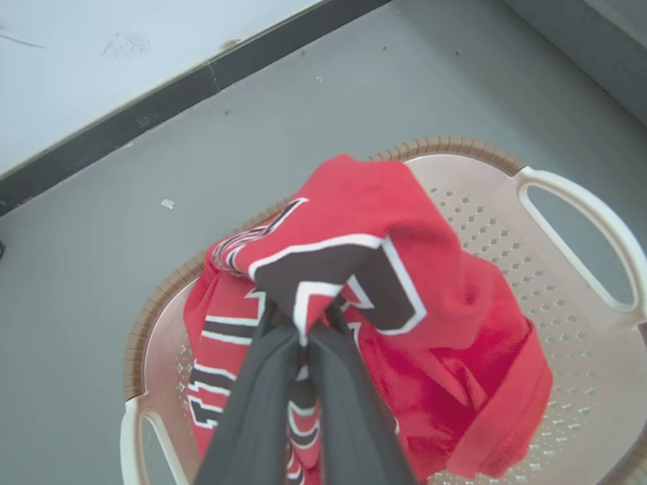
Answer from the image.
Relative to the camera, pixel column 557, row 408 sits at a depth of 21.3 cm.
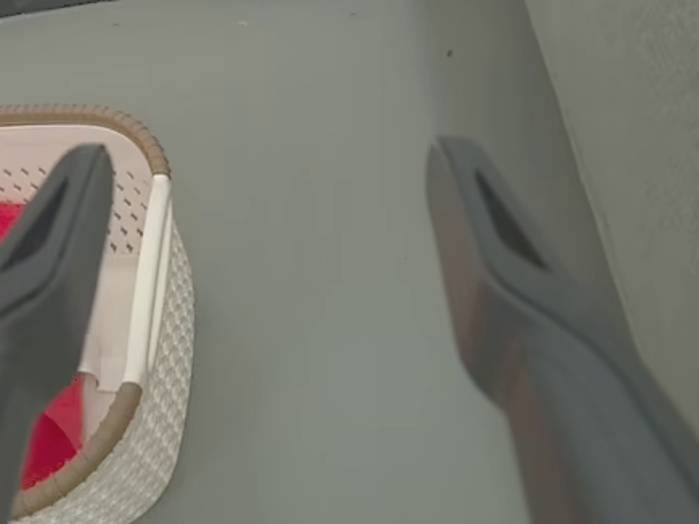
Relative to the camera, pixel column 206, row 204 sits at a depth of 59.2 cm.
